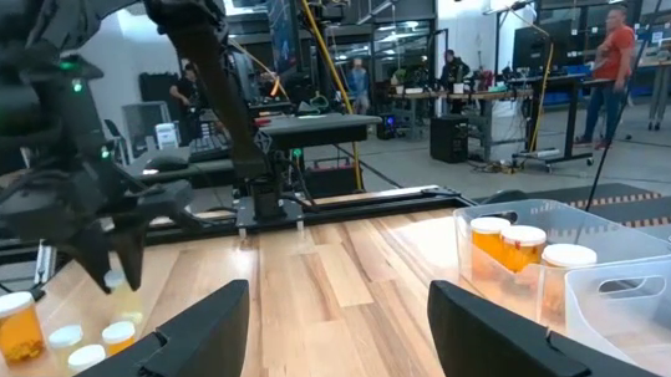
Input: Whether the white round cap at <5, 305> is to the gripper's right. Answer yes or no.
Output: no
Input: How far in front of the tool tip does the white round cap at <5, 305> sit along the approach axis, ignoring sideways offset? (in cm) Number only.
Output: 26.0
